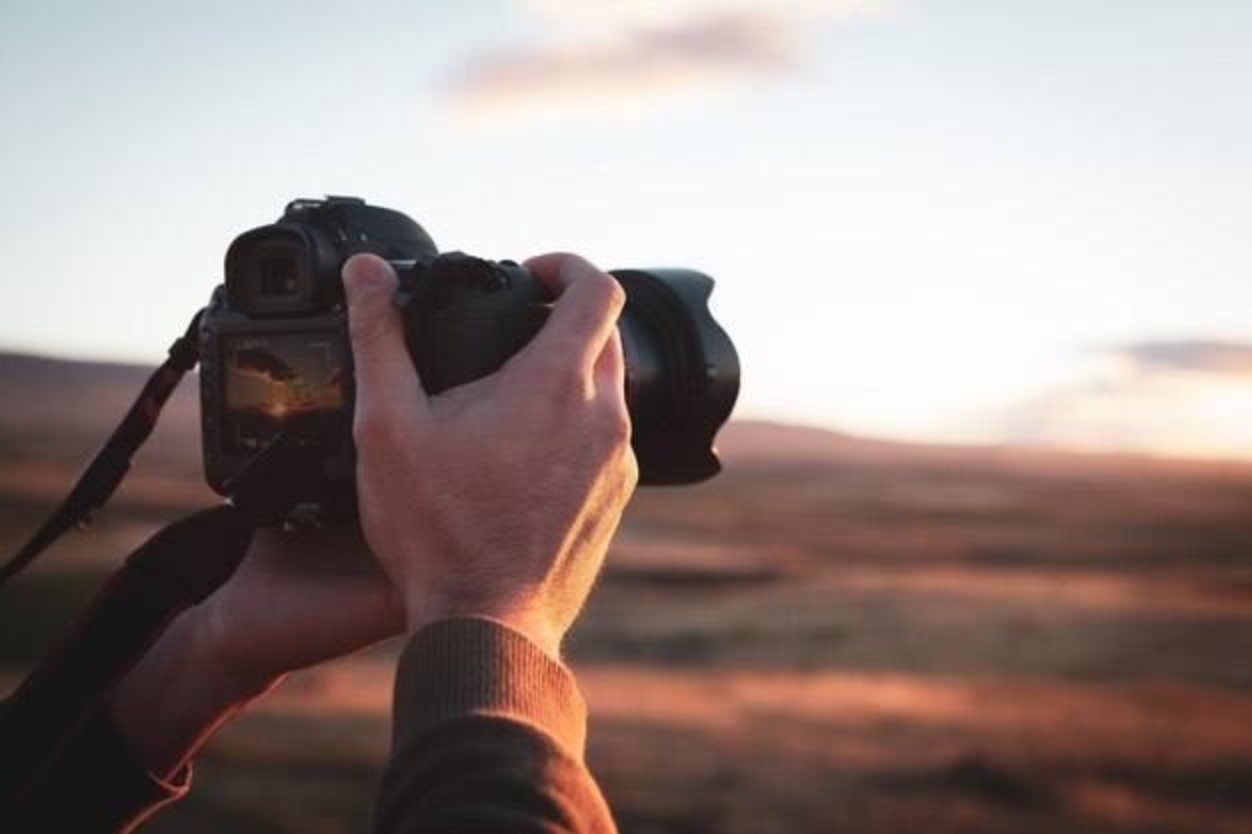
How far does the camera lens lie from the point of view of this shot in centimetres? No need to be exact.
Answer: 88 cm
